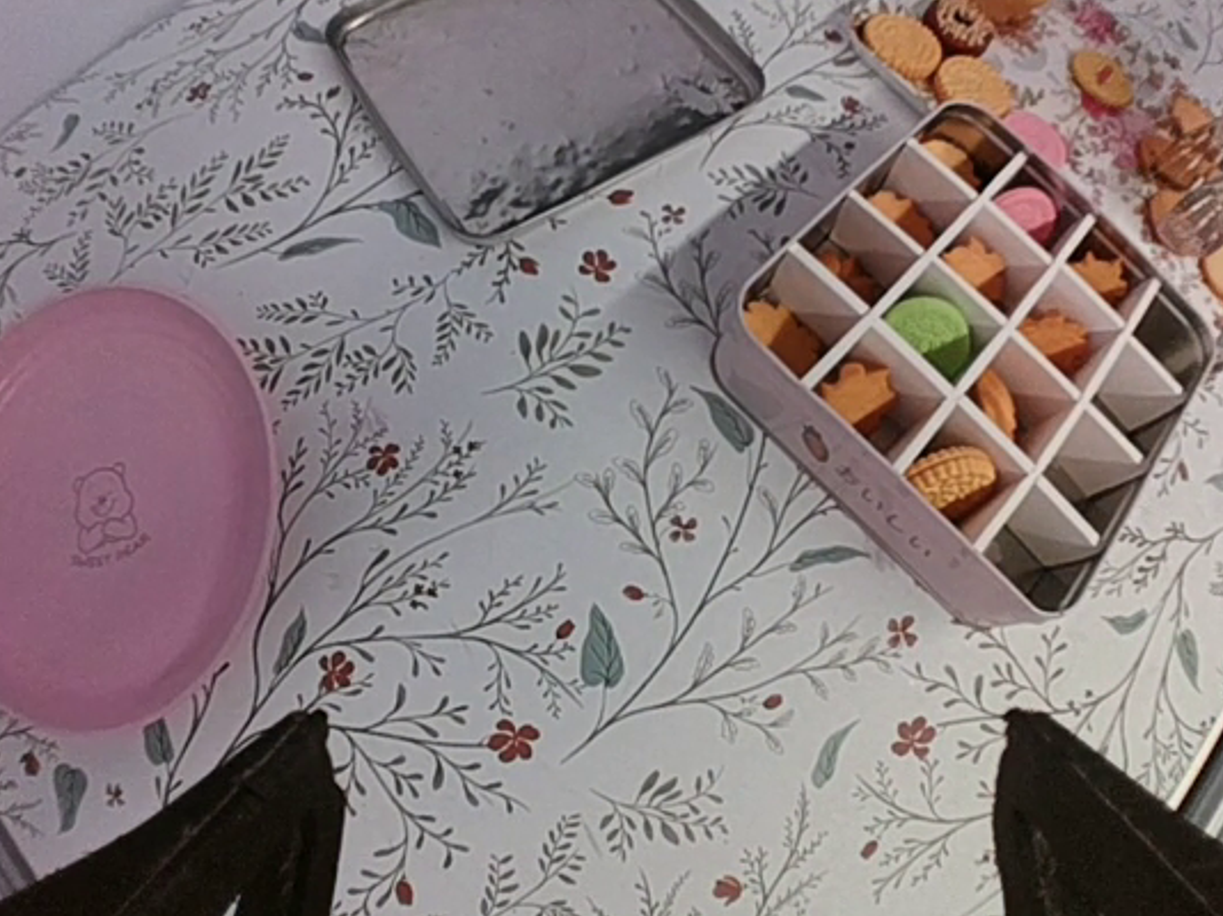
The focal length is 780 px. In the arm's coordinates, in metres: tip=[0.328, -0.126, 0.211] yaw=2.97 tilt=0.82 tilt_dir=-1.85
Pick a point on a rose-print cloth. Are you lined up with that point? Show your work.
Rose-print cloth: at (633, 690)
Spot straight below the gripper: (607, 697)
Gap right in the picture ≈ 0.011 m
Gap up in the picture ≈ 0.003 m
Picture right, in the arm's axes = (cos(yaw), sin(yaw)) = (cos(2.97), sin(2.97)) = (-0.985, 0.171)
Picture up, in the arm's axes = (-sin(yaw), cos(yaw)) = (-0.171, -0.985)
Move = gap right * picture right + gap up * picture up = 0.011 * (-0.985, 0.171) + 0.003 * (-0.171, -0.985) = (-0.011, -0.001) m
Goal = tip + move = (0.328, -0.126) + (-0.011, -0.001) = (0.317, -0.127) m
Distance to move = sqrt((-0.011)^2 + (-0.001)^2) = 0.011 m
Lined up (within 0.02 m)? 0.011 < 0.02, so yes
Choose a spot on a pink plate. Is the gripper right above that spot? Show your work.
Pink plate: at (108, 486)
Spot straight below the gripper: (607, 697)
Gap right in the picture ≈ -0.226 m
Gap up in the picture ≈ 0.070 m
Picture right, in the arm's axes = (cos(yaw), sin(yaw)) = (cos(2.97), sin(2.97)) = (-0.985, 0.171)
Picture up, in the arm's axes = (-sin(yaw), cos(yaw)) = (-0.171, -0.985)
Move = gap right * picture right + gap up * picture up = -0.226 * (-0.985, 0.171) + 0.070 * (-0.171, -0.985) = (0.211, -0.108) m
Goal = tip + move = (0.328, -0.126) + (0.211, -0.108) = (0.539, -0.234) m
Distance to move = sqrt(0.211^2 + (-0.108)^2) = 0.237 m
Lined up (within 0.02 m)? 0.237 >= 0.02, so no
